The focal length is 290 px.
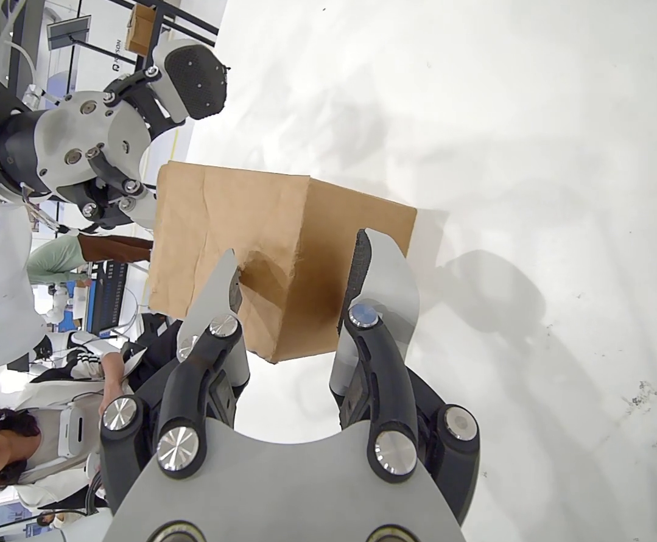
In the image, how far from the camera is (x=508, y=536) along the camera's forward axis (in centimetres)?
13.0

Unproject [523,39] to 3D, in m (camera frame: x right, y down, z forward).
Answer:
(0.090, -0.105, 0.125)

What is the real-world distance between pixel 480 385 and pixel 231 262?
12.6cm

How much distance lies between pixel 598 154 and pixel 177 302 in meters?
0.192

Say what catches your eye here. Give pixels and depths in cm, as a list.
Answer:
- carton (268, 242): 11.7 cm

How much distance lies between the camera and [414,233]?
16.8 cm

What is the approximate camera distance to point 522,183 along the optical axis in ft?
0.424

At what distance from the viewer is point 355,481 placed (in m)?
0.057

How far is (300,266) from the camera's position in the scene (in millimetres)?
115

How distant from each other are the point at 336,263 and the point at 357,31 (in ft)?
0.620

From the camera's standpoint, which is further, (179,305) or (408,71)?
(408,71)

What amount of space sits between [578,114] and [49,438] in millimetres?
1339

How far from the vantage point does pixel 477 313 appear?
0.144 meters

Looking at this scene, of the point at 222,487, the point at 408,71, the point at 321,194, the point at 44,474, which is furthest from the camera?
the point at 44,474

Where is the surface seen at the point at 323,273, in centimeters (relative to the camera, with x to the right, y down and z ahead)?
(-0.4, 0.1, 12.3)

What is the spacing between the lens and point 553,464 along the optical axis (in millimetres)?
121

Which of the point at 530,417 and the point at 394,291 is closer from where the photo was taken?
the point at 394,291

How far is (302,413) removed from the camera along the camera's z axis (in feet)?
0.769
